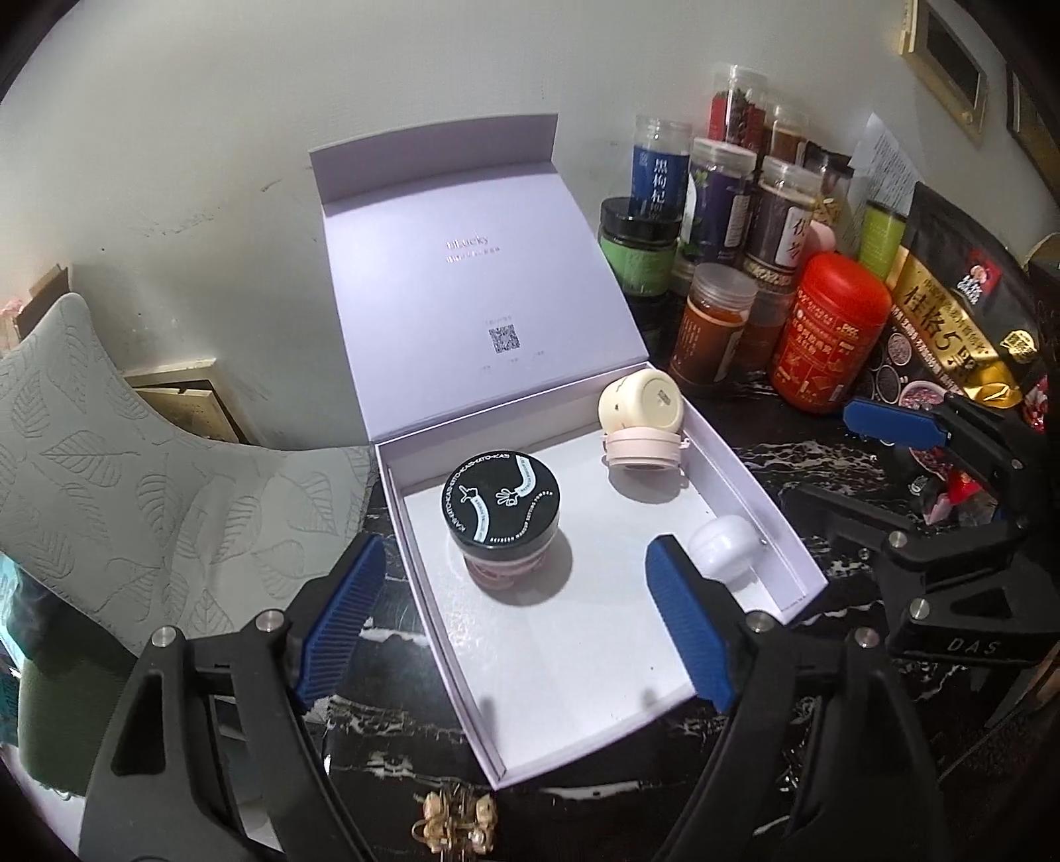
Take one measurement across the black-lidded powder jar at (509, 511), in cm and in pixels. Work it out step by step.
Real span: about 6.6 cm
Edges: (453, 539), (559, 487)
Span in the image = sqrt((559 - 453)^2 + (539 - 487)^2) = 118 px
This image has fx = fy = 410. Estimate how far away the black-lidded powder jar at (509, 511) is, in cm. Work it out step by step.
Distance from the camera = focal length * real span / span in the image = 410 * 6.6 / 118 = 22.9 cm
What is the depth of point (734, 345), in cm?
33.2
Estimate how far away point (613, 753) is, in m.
0.181
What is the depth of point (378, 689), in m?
0.209
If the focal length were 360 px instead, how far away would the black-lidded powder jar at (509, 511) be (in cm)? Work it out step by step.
Distance from the camera = focal length * real span / span in the image = 360 * 6.6 / 118 = 20.1 cm
